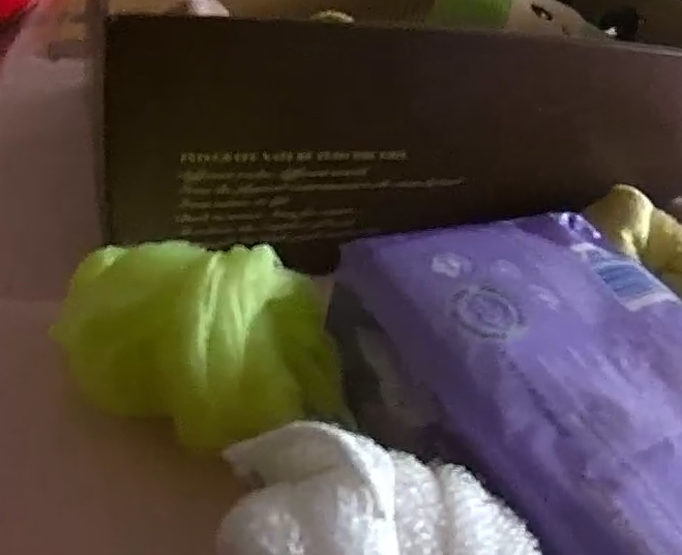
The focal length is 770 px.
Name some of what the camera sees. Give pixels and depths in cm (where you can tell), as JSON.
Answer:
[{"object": "brown box", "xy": [446, 115], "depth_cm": 25.7}, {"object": "lime mesh puff", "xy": [198, 343]}, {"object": "purple soft pack", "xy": [601, 436], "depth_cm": 17.3}]

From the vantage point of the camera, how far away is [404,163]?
26.9 cm

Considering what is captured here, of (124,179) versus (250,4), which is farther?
(250,4)

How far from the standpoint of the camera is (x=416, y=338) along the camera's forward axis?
198 mm

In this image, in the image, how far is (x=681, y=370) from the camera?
0.197 m

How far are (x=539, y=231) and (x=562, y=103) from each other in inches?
2.14

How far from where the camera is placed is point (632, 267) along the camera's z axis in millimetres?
232

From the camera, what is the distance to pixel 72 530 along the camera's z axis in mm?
203

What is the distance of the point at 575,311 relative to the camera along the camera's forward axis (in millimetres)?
209

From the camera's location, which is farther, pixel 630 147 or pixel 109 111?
pixel 630 147

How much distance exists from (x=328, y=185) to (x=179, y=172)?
0.052 meters

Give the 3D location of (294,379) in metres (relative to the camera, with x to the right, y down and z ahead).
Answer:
(-0.013, 0.028, 0.210)

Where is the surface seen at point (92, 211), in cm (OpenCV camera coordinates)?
(-10.7, -3.1, 32.2)

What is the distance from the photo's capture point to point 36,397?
24.0 cm

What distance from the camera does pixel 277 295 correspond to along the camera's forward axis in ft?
0.696

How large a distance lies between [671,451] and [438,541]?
75 millimetres

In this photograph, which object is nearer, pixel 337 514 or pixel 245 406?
pixel 337 514

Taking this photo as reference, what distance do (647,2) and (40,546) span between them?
1.420 ft
